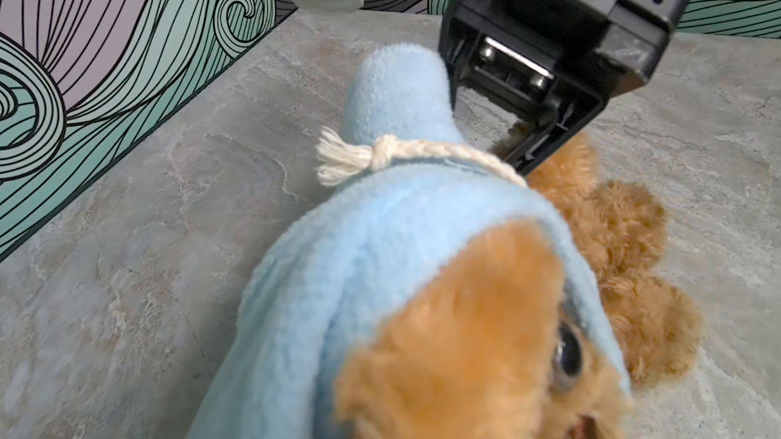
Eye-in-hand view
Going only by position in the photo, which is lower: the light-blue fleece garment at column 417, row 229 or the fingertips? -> the fingertips
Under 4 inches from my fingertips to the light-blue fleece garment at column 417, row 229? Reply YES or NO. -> YES
